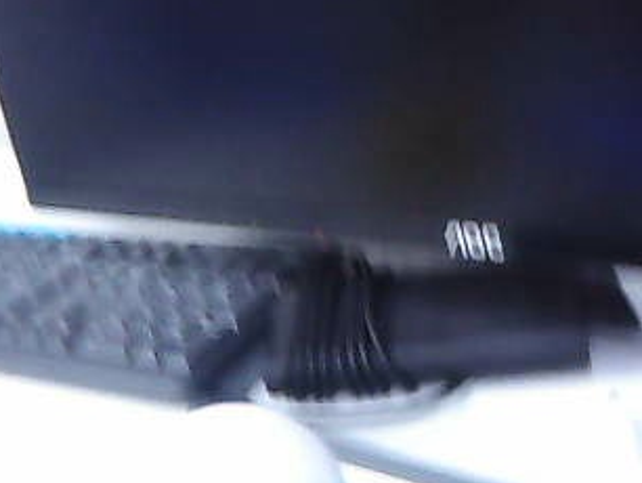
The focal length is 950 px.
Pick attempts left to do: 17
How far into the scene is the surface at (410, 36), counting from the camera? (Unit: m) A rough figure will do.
I'd estimate 0.33 m.
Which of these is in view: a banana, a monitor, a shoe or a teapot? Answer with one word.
Monitor
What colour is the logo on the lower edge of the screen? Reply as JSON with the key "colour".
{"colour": "white"}
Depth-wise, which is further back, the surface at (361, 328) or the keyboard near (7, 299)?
the keyboard near (7, 299)
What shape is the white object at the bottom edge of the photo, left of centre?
It has a rounded, dome-like shape.
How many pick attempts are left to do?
17 pick attempts
